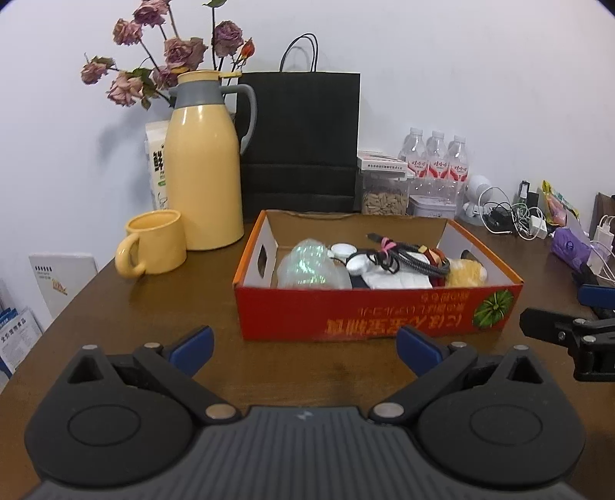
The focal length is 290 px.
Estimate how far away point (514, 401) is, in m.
0.051
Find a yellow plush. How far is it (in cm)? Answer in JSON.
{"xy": [467, 271], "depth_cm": 32.4}
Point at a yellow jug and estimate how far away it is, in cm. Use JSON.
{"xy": [206, 173], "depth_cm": 43.5}
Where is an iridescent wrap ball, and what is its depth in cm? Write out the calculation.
Position in the image: (308, 265)
Opposite edges: (313, 289), (314, 239)
Apparent size = sqrt((314 - 313)**2 + (289 - 239)**2) = 50 px
Physical size ~ 4.9 cm
Distance = focal length * physical size / apparent size = 290 * 4.9 / 50 = 28.4 cm
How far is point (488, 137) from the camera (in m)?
0.638
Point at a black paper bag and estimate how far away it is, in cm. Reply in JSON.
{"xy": [300, 142], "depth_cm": 55.7}
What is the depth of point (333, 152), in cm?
56.0
